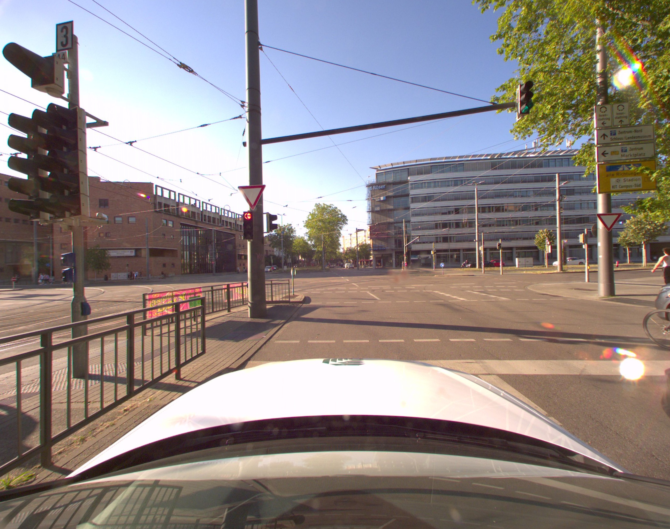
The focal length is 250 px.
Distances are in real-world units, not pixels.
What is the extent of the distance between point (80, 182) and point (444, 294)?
12.6m

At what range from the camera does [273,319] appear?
7151 millimetres

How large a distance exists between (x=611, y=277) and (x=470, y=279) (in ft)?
33.2

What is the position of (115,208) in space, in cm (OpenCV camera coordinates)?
(-4680, -1123, 5224)

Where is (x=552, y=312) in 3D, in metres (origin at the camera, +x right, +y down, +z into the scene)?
(6.37, 1.47, 7.51)

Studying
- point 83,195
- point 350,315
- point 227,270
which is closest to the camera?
point 83,195

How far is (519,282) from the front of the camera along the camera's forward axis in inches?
694

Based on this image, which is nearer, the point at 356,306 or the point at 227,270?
the point at 356,306

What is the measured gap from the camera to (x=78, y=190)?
3172 mm

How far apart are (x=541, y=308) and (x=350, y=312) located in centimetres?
626

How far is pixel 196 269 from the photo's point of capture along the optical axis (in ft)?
210

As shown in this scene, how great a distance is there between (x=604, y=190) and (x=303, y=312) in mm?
12769

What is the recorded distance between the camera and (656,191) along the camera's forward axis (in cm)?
1139

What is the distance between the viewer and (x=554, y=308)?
8.15 metres

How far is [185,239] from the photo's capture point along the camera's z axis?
62264 millimetres

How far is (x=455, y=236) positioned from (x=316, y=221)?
34576mm

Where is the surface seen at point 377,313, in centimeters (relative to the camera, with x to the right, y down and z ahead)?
(119, 156, 786)

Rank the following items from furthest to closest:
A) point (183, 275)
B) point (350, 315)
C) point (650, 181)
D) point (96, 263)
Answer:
point (183, 275), point (96, 263), point (650, 181), point (350, 315)

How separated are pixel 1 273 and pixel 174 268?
31.0 m

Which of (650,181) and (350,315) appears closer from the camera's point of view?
(350,315)

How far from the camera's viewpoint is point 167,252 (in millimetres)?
59572

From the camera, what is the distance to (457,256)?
6395cm
